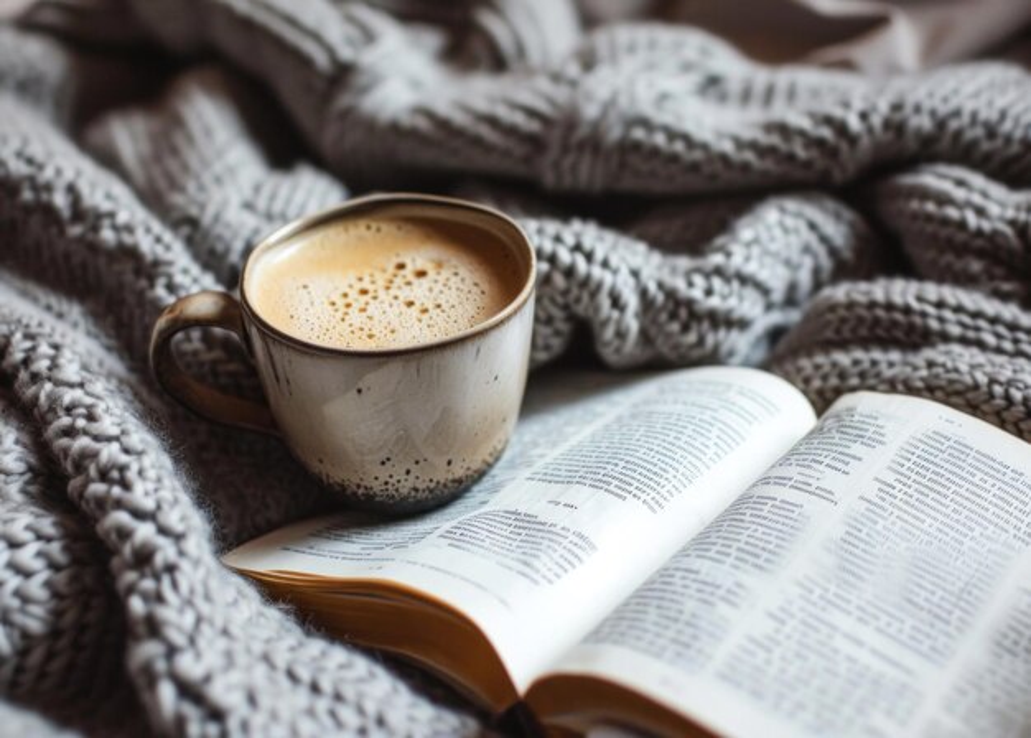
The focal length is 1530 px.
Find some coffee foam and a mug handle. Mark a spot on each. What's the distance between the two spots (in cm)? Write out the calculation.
Coffee foam: pixel (382, 282), depth ≈ 46.4 cm
Mug handle: pixel (188, 386), depth ≈ 46.9 cm
Gap in the image plane ≈ 6.8 cm
Depth gap = 46.9 - 46.4 = 0.5 cm
Straight-line distance = √(gap in the image plane² + depth gap²) = √(6.8² + 0.5²) = 6.8 cm
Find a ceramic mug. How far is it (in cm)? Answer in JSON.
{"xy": [371, 392], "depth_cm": 43.2}
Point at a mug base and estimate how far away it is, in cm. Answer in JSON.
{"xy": [410, 495], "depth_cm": 46.6}
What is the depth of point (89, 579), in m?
0.419
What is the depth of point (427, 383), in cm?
43.2
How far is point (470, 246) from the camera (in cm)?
47.8
